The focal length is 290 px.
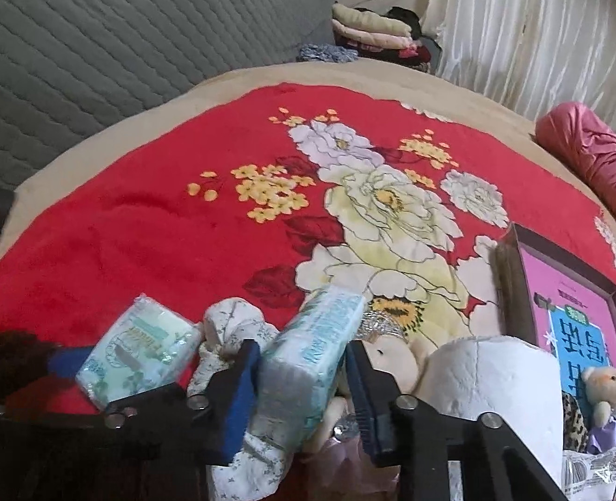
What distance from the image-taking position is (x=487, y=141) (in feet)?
1.62

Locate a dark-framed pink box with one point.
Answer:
(570, 299)

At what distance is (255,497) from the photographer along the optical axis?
87 millimetres

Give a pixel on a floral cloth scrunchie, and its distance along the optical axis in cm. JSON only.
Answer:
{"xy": [235, 326], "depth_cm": 13.7}

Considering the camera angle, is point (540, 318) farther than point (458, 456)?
Yes

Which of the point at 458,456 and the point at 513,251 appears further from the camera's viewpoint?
the point at 513,251

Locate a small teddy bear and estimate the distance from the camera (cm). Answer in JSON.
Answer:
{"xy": [395, 362], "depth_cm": 12.8}

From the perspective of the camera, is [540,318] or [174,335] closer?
[174,335]

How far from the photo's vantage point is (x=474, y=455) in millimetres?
52

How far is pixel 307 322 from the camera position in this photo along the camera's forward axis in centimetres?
12.5

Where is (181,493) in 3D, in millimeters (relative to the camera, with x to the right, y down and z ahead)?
(-27, 50, 39)

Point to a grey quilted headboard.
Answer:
(101, 48)

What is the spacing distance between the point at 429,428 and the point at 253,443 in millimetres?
81

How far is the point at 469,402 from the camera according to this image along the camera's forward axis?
0.292ft

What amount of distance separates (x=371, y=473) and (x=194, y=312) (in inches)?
5.63

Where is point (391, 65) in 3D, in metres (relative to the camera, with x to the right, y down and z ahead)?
(0.456, -1.023, 1.293)

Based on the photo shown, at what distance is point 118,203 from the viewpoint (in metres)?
0.25

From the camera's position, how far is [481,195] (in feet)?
1.14

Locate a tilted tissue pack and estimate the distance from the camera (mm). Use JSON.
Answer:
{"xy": [310, 349], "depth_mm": 110}

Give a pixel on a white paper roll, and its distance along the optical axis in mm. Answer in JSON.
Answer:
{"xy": [495, 387], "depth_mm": 88}

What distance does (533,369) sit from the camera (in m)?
0.09

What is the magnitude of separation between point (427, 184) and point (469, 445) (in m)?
0.34

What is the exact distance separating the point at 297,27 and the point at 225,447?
4.758ft
